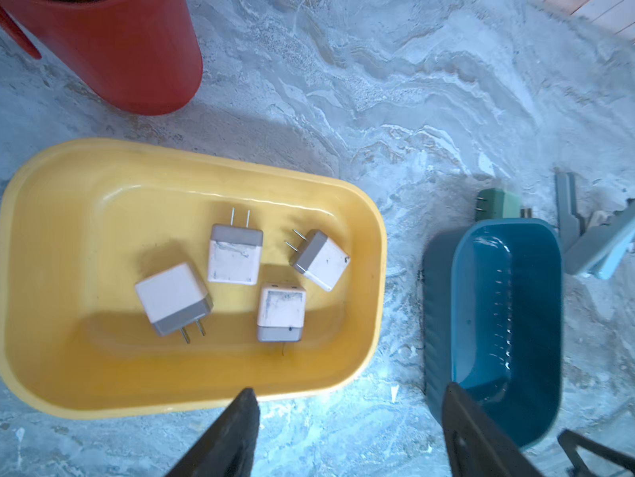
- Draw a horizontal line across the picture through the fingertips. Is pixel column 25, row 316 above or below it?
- above
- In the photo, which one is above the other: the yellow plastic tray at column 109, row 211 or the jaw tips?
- the yellow plastic tray at column 109, row 211
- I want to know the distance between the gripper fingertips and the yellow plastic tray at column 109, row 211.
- 24 centimeters
